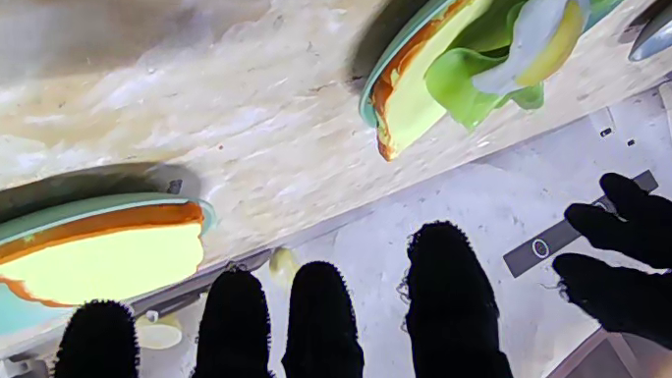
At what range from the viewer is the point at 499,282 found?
755 millimetres

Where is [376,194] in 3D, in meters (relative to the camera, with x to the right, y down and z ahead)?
(0.051, 0.007, 0.667)

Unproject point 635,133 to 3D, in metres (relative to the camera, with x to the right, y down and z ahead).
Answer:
(0.567, -0.106, 0.983)

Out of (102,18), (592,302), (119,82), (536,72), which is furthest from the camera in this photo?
(592,302)

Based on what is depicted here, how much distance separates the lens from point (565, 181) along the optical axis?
2.859ft

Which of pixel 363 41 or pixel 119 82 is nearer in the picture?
pixel 119 82

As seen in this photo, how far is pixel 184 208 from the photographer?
11.69 inches

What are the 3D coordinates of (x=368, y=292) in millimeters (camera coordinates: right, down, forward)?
(42, 130, 680)

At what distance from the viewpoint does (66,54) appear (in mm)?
170

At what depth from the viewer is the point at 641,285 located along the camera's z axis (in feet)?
0.890

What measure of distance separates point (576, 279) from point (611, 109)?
0.809m

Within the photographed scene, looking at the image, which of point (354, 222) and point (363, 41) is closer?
point (363, 41)

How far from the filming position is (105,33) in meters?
0.170

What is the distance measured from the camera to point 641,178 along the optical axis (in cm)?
94.0

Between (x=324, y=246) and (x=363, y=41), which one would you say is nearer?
(x=363, y=41)

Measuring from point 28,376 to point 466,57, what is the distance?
474 millimetres

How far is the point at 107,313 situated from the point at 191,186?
9.01 inches

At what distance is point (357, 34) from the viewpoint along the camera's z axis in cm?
24.6

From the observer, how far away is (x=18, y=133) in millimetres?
200

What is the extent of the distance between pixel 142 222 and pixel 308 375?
207 mm

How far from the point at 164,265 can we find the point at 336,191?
0.752 feet

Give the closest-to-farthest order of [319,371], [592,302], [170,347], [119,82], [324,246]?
[319,371], [119,82], [592,302], [170,347], [324,246]
